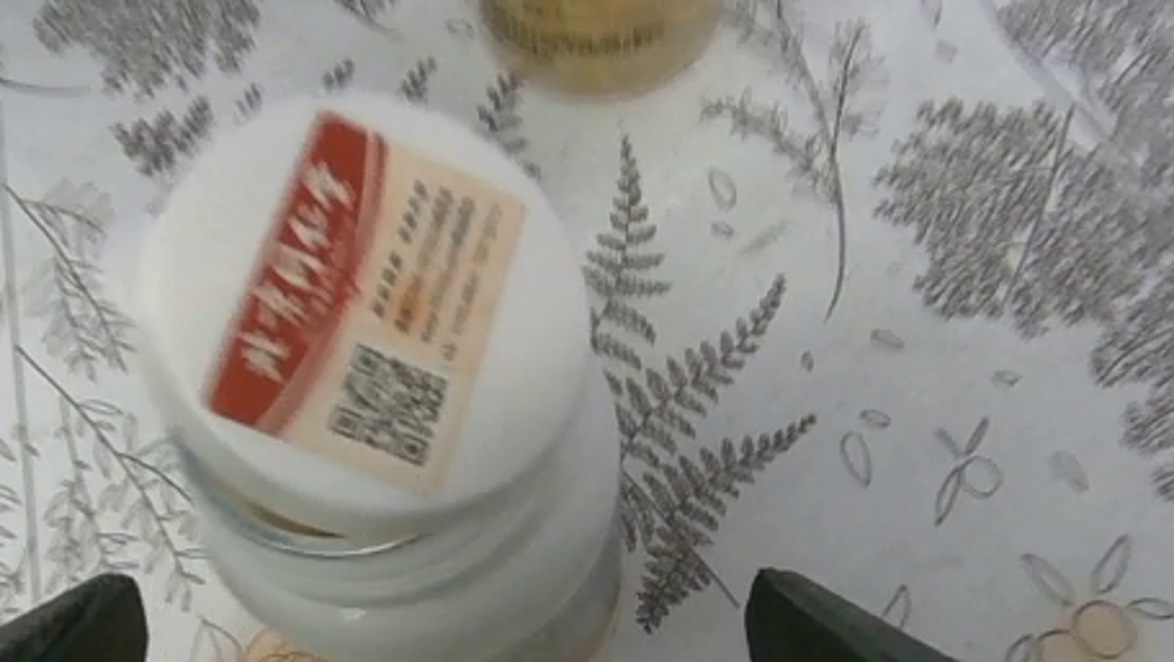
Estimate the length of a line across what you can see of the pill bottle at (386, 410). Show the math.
Real span ≈ 3.6 cm
Edges: (180, 460), (593, 361)
Span in pixels = √((593 − 180)² + (460 − 361)²) = 425 px
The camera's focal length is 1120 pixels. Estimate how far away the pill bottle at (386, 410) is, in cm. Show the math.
Distance = focal length × real span ÷ span in pixels = 1120 × 3.6 ÷ 425 = 9.5 cm
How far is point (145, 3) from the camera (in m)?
0.26
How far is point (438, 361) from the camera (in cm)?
9.3
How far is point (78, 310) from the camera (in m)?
0.23
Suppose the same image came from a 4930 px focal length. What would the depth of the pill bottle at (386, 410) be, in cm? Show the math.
Distance = focal length × real span ÷ span in pixels = 4930 × 3.6 ÷ 425 = 41.8 cm
